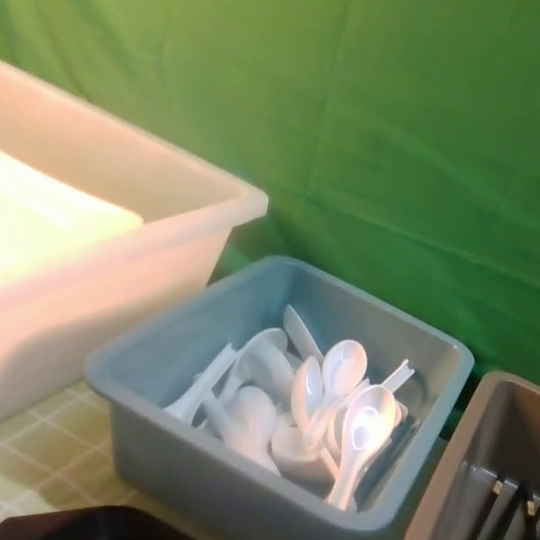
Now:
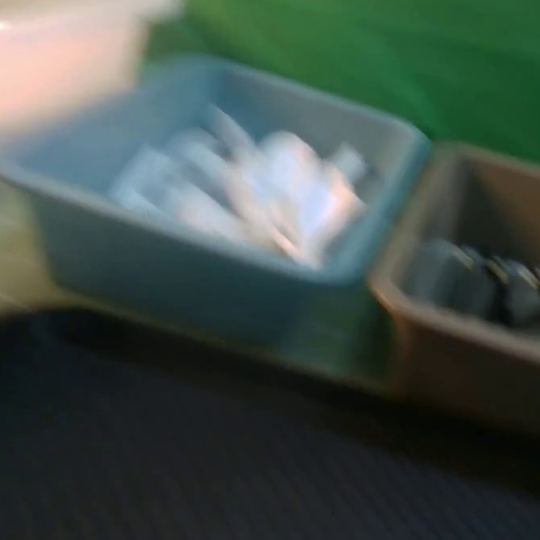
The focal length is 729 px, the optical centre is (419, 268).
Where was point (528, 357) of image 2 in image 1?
out of view
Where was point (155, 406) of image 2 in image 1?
out of view
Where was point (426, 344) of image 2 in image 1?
out of view
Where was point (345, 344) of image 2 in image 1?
out of view
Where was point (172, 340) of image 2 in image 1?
out of view
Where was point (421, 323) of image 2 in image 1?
out of view
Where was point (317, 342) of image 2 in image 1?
out of view
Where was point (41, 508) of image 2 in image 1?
out of view
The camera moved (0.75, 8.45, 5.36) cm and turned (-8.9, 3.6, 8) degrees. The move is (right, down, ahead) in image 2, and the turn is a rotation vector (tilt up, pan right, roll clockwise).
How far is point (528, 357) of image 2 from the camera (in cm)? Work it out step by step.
Match in image 1: out of view, so can't triangulate
Depth ≈ 38.2 cm
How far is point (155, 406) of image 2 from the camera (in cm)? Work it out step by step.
Match in image 1: out of view, so can't triangulate
Depth ≈ 39.1 cm
